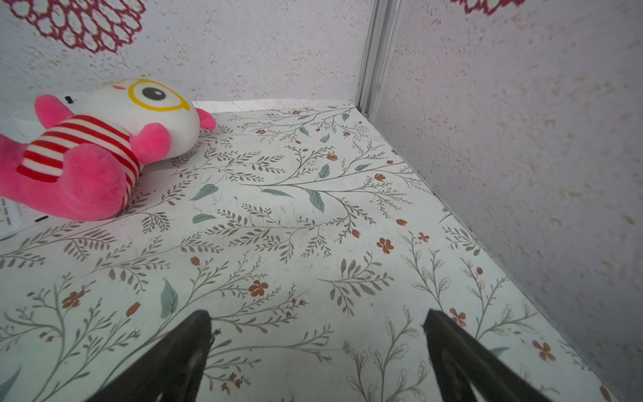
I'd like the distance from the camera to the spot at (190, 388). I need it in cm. 8.3cm
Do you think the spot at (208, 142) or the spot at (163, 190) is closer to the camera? the spot at (163, 190)
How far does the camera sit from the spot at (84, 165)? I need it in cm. 18.1cm
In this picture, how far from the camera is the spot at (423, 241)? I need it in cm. 25.3cm
